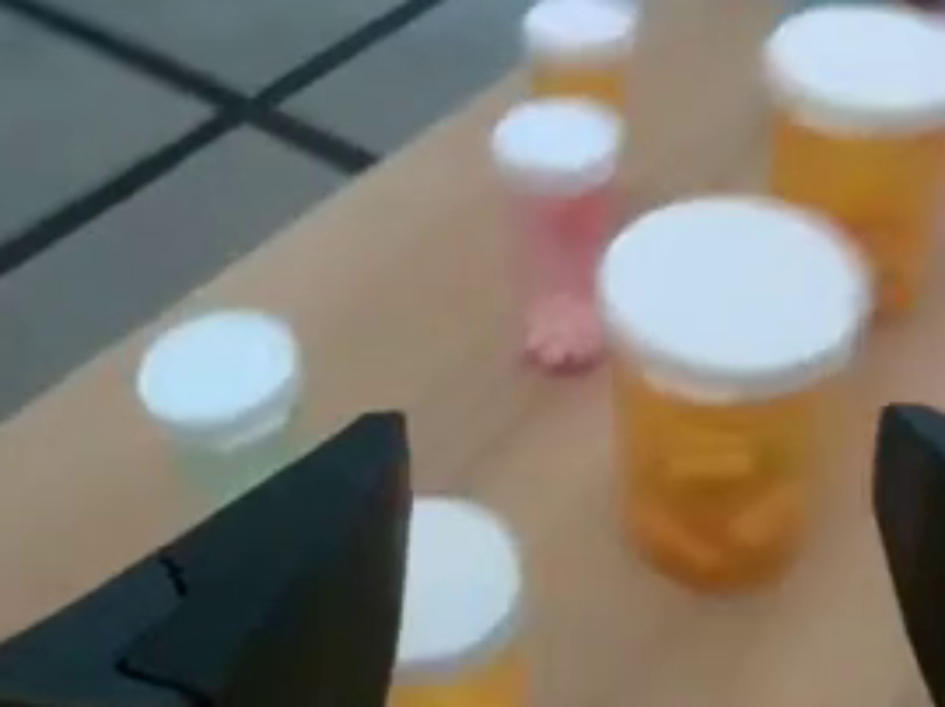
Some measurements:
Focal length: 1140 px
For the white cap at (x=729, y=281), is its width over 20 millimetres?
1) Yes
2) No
1)
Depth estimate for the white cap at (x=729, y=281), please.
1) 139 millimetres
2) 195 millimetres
2)
